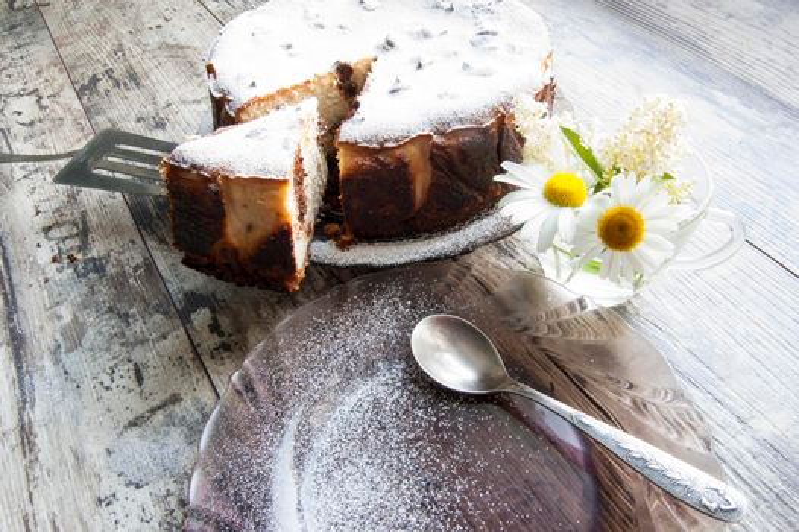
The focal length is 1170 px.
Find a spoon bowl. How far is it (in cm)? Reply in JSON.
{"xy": [457, 354], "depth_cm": 43.7}
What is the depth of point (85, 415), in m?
0.45
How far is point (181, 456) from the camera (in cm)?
43.7
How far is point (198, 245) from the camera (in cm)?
49.2
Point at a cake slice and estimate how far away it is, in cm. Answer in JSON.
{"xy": [249, 198], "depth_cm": 47.3}
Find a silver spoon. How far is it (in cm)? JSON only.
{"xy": [489, 376], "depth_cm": 43.2}
